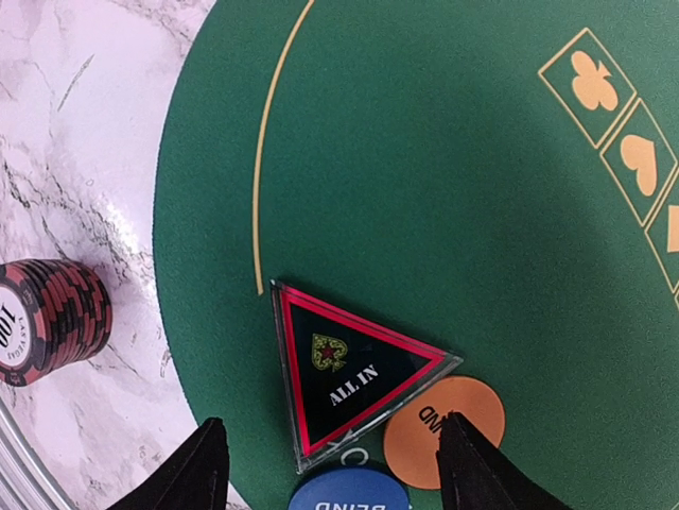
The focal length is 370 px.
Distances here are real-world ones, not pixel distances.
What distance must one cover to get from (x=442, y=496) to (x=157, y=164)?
0.475ft

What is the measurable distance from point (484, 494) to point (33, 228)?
179mm

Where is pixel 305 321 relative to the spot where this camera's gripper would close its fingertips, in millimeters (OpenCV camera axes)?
(-10, -29, 25)

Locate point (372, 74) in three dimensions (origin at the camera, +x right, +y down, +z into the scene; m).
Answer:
(0.015, -0.065, 0.123)

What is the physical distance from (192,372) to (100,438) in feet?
0.20

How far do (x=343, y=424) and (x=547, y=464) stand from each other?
0.10m

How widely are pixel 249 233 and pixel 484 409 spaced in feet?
0.35

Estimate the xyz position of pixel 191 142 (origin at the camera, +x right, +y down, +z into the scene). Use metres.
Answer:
(-0.050, -0.039, 0.120)

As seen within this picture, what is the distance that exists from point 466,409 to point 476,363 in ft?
0.06

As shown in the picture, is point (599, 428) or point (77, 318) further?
point (599, 428)

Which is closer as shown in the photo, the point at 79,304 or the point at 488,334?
the point at 79,304

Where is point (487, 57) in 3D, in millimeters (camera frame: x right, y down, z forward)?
(64, -79, 126)

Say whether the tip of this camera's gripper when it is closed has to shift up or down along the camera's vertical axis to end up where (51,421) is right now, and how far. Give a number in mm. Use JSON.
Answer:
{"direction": "down", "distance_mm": 23}

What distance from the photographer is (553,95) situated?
127 millimetres

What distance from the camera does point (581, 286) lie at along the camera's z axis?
0.13m

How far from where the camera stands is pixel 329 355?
0.387ft

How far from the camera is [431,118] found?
124 mm

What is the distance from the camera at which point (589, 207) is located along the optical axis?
0.13 metres

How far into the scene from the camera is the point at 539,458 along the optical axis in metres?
0.13

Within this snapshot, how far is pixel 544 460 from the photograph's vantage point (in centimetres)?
12.6

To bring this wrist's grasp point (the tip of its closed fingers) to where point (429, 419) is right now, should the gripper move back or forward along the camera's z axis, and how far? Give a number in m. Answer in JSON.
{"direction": "forward", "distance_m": 0.027}

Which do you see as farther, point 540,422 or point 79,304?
point 540,422

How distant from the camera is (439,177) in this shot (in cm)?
12.4

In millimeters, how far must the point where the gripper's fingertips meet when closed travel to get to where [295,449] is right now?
35

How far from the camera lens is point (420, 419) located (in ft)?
0.39
